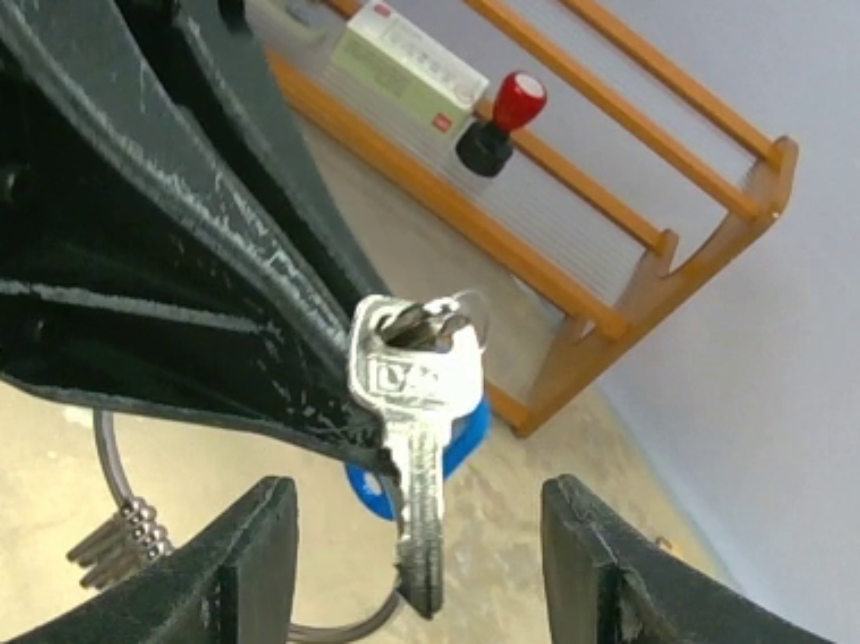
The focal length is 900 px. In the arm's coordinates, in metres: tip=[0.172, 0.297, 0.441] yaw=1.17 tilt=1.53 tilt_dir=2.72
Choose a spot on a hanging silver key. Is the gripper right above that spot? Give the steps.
Hanging silver key: at (416, 409)
Going straight down, the gripper lands at: (414, 496)
Offset right in the picture ≈ -0.003 m
Offset up in the picture ≈ 0.014 m
Picture right, in the arm's axes = (cos(yaw), sin(yaw)) = (cos(1.17), sin(1.17)) = (0.390, 0.921)
Picture up, in the arm's axes = (-sin(yaw), cos(yaw)) = (-0.921, 0.390)
Move = offset right × picture right + offset up × picture up = -0.003 × (0.390, 0.921) + 0.014 × (-0.921, 0.390) = (-0.014, 0.003) m
Goal = tip + move = (0.172, 0.297) + (-0.014, 0.003) = (0.158, 0.300) m
Distance to move = √((-0.014)² + 0.003²) = 0.014 m
Lined up (within 0.02 m)? 0.014 < 0.02, so yes
